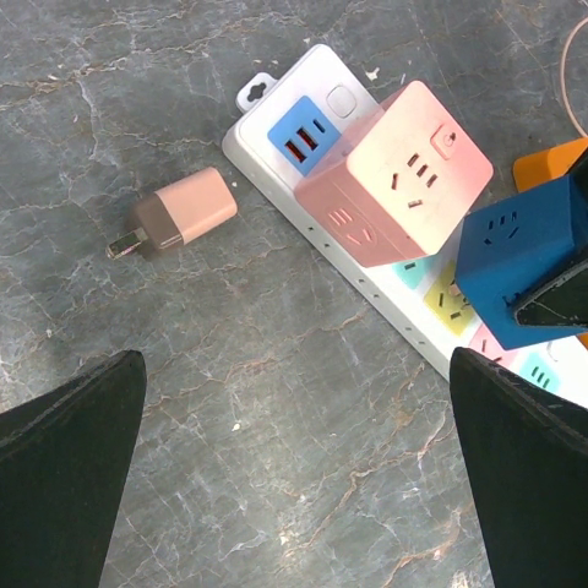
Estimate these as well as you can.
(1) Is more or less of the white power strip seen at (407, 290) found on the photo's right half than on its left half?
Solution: More.
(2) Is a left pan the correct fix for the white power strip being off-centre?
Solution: No.
